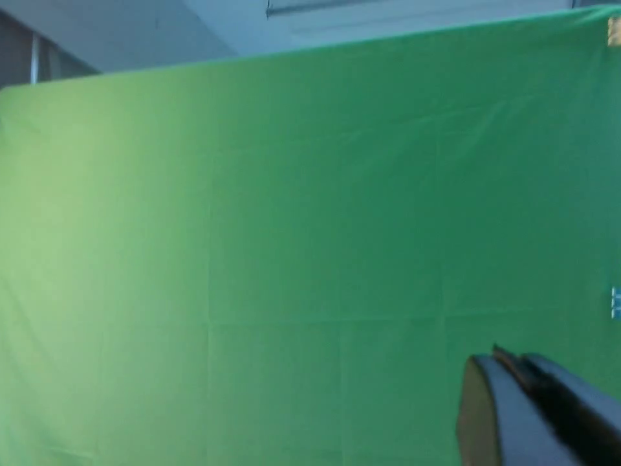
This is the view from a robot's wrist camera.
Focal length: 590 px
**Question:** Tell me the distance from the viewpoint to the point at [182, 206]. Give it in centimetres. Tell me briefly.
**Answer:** It's roughly 69 centimetres from the lens.

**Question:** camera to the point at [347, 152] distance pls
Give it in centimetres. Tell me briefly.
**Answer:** I'd estimate 61 centimetres.

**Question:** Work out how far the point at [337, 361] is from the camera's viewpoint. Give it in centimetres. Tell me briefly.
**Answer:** Around 59 centimetres.

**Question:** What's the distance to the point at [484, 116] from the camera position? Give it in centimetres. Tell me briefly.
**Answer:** Roughly 56 centimetres.

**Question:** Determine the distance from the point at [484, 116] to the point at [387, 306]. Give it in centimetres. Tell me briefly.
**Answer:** Around 19 centimetres.

